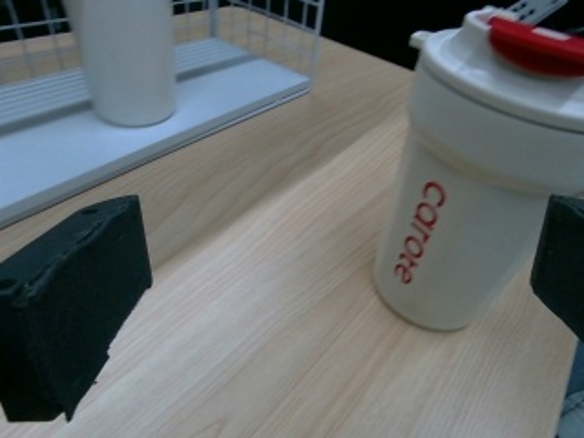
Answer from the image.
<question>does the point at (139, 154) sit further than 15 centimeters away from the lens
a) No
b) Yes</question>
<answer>b)</answer>
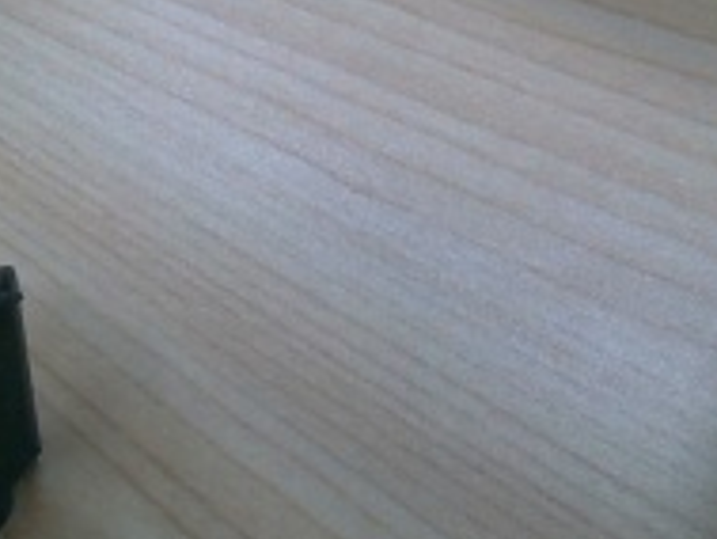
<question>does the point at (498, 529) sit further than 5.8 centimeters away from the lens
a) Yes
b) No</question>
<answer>a)</answer>
